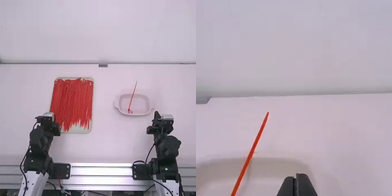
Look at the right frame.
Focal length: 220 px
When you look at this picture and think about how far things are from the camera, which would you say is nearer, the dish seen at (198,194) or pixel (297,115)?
the dish seen at (198,194)
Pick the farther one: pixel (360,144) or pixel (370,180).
pixel (360,144)
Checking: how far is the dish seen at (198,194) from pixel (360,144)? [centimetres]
28.1 cm
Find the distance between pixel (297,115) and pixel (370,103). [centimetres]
18.4 cm
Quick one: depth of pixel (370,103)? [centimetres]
54.0 cm
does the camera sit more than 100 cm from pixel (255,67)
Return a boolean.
false
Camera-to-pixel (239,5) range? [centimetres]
49.6 cm
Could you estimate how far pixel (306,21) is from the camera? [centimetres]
51.3 cm
